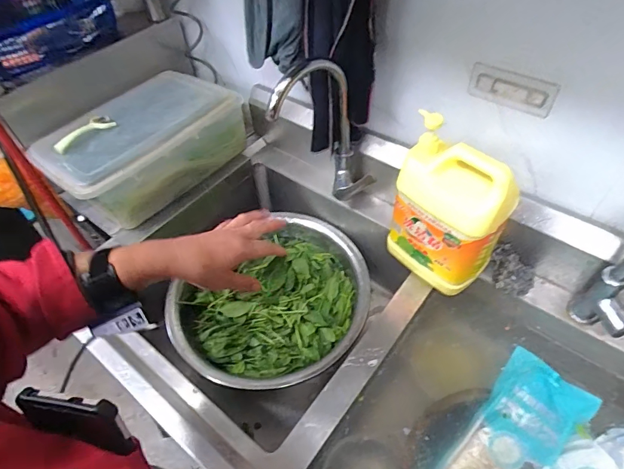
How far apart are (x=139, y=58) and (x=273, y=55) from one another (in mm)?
510

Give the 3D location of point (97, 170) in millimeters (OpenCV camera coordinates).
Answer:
(-437, -131, 829)

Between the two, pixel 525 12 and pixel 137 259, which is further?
pixel 525 12

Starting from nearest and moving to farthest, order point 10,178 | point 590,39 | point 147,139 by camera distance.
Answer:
point 590,39 → point 147,139 → point 10,178

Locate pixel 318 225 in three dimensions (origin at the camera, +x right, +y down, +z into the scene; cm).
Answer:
(1.7, -2.4, 107.7)

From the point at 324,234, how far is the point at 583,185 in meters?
0.570

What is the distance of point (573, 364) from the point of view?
811 millimetres

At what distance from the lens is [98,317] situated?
45.5cm

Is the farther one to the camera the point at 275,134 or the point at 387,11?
the point at 275,134

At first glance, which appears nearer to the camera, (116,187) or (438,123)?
(438,123)

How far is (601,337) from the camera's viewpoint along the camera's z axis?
0.757 metres

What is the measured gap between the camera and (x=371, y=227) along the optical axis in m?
1.014

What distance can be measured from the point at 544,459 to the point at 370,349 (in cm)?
36.0

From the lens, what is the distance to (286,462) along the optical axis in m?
0.642

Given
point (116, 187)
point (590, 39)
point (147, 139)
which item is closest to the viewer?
point (590, 39)

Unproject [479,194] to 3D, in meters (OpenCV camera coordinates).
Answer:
(0.260, -0.062, 0.635)

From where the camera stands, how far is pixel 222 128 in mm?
976

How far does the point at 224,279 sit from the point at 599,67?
1.988ft

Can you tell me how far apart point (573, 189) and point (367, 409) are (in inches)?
21.37

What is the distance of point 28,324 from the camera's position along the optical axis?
1.374ft

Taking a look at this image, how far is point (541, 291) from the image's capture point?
2.664 ft

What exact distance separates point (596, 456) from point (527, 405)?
0.126 metres

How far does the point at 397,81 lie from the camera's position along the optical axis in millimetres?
792
